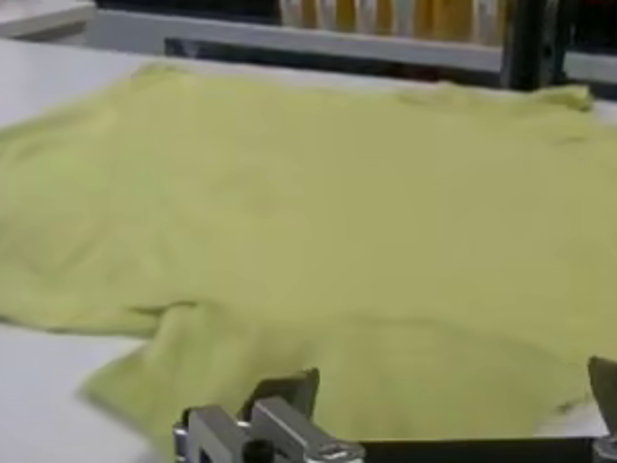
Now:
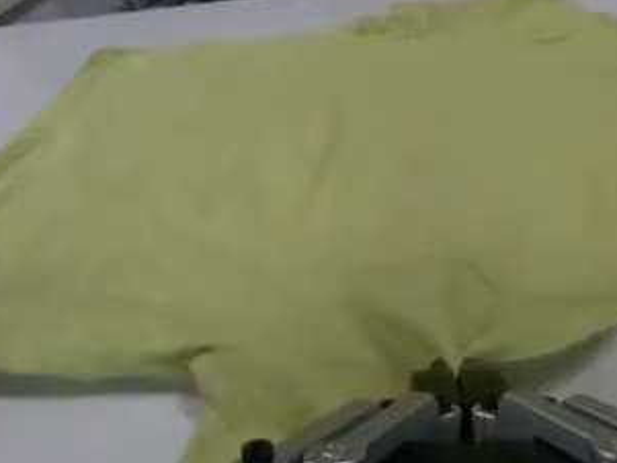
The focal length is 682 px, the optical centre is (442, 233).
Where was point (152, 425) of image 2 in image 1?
[48, 450]
